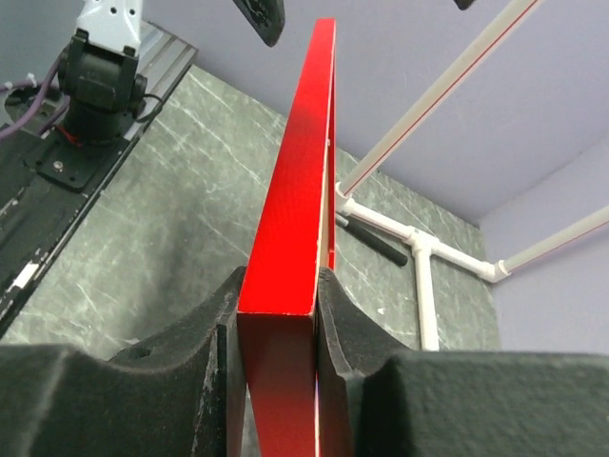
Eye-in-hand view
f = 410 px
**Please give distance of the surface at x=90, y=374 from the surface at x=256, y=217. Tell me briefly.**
Just about 58.6 cm.

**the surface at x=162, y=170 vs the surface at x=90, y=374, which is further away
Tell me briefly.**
Looks like the surface at x=162, y=170.

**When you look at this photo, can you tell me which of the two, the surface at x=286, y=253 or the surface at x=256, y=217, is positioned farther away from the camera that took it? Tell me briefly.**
The surface at x=256, y=217.

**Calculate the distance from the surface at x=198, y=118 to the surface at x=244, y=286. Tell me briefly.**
About 61.4 cm, straight-line.

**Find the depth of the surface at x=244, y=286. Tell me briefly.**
Somewhere near 11.4 cm.

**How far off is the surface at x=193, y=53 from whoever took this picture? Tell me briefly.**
The depth is 75.0 cm.

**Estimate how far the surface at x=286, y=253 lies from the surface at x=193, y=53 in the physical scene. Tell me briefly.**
Looks like 73.6 cm.

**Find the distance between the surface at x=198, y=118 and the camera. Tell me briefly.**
67.4 cm from the camera.

